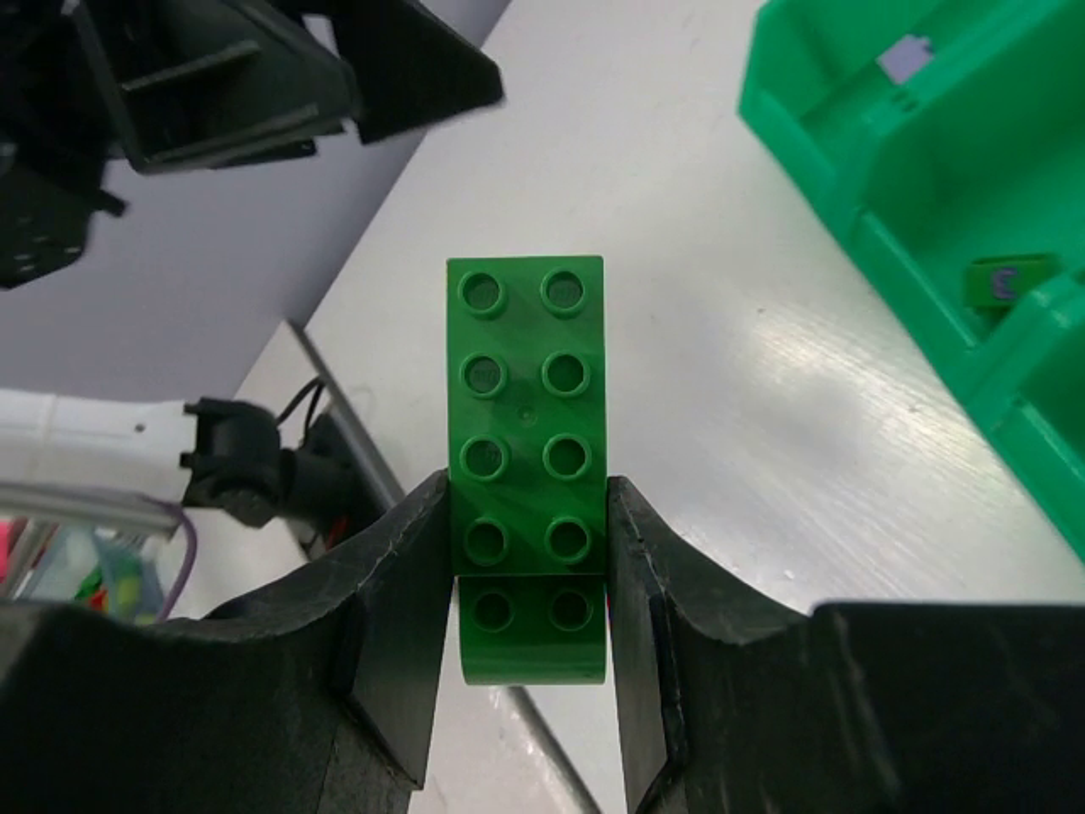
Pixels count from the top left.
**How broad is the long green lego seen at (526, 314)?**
2.9 cm.

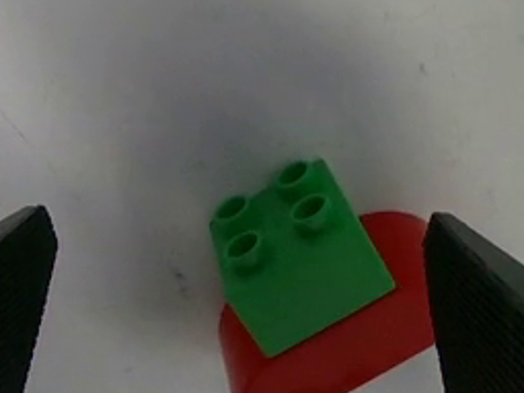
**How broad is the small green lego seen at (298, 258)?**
3.1 cm.

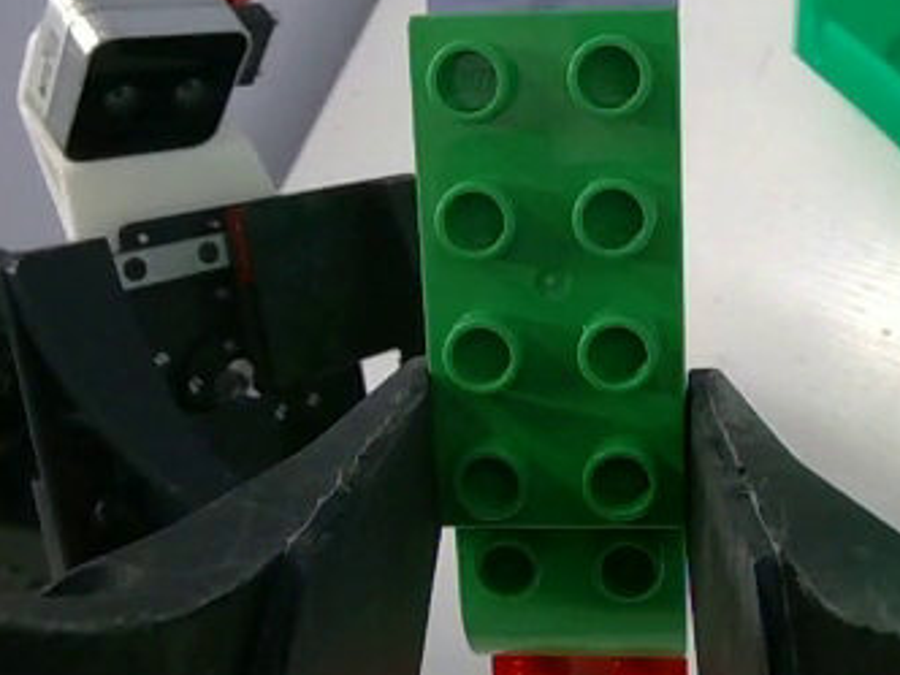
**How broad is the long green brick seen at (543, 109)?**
3.2 cm.

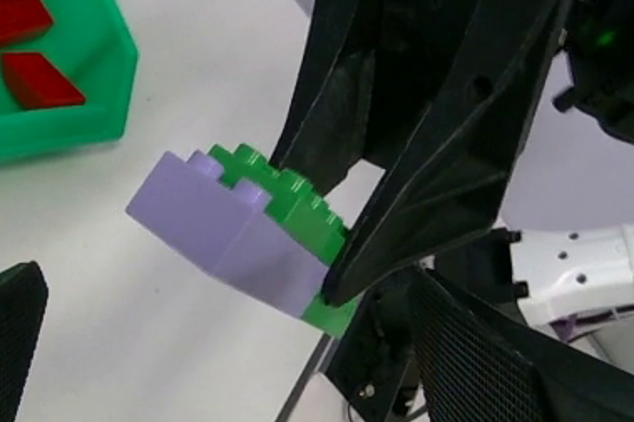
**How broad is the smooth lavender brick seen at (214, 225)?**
2.3 cm.

